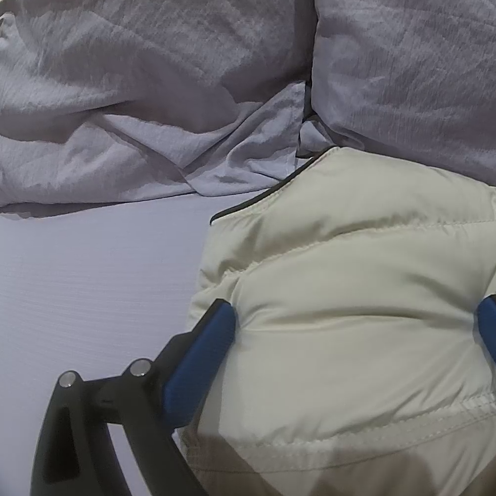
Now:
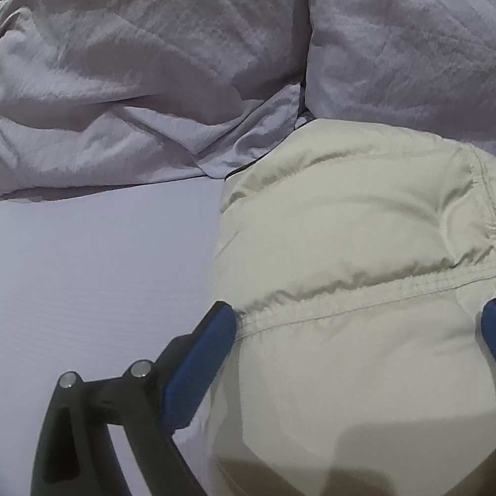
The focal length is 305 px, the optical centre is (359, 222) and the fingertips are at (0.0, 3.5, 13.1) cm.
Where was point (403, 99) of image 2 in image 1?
[430, 98]
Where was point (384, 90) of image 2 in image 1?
[407, 88]
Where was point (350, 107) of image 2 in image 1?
[365, 108]
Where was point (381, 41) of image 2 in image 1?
[400, 27]
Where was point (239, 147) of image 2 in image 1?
[233, 158]
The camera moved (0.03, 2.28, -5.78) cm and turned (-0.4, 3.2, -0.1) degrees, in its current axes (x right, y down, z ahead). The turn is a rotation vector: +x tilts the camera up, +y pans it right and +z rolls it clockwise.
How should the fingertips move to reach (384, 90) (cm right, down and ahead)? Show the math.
Same point in image 1: (407, 88)
Lens distortion: too large to triangulate
Estimated depth ≈ 30.3 cm
Right of the camera ≈ 2.8 cm
Down from the camera ≈ -14.1 cm
Offset = (right, down, depth) - fingertips = (2.8, -14.1, 30.3) - (0.0, 3.5, 13.1) = (2.8, -17.6, 17.2) cm
Would the fingertips close on that exact spot? no
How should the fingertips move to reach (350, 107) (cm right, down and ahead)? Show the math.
Same point in image 1: (365, 108)
Lens distortion: small
With the camera's turn undone = (365, 108) rotated by (0.4, -3.2, 0.1) degrees = (348, 106)
Parallax in x = 348 - 350 = -2 px, too small to triangulate
Estimated depth ≈ 32.2 cm
Right of the camera ≈ -1.0 cm
Down from the camera ≈ -12.9 cm
Offset = (right, down, depth) - fingertips = (-1.0, -12.9, 32.2) - (0.0, 3.5, 13.1) = (-1.0, -16.4, 19.1) cm
Would the fingertips close on that exact spot? no
